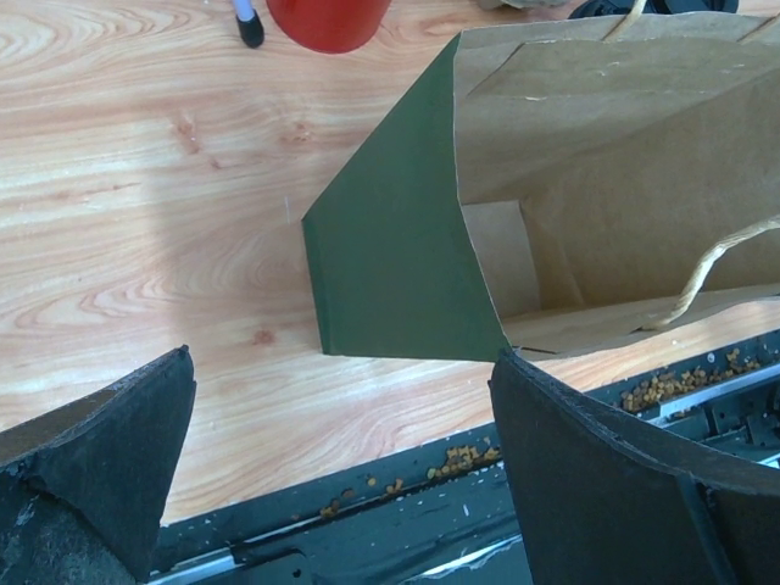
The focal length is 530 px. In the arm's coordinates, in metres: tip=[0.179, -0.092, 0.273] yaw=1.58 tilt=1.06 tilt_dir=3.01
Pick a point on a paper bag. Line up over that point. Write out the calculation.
Paper bag: pixel (590, 143)
Where the gripper would land: (256, 370)
Gap right in the picture ~ 0.193 m
Gap up in the picture ~ 0.146 m
Picture right, in the arm's axes = (cos(yaw), sin(yaw)) = (cos(1.58), sin(1.58)) = (-0.009, 1.000)
Picture up, in the arm's axes = (-sin(yaw), cos(yaw)) = (-1.000, -0.009)
Move = gap right * picture right + gap up * picture up = 0.193 * (-0.009, 1.000) + 0.146 * (-1.000, -0.009) = (-0.148, 0.192) m
Goal = tip + move = (0.179, -0.092) + (-0.148, 0.192) = (0.031, 0.100) m
Length of the move = sqrt((-0.148)**2 + 0.192**2) = 0.242 m
Lined up already (within 0.02 m)? 0.242 >= 0.02, so no
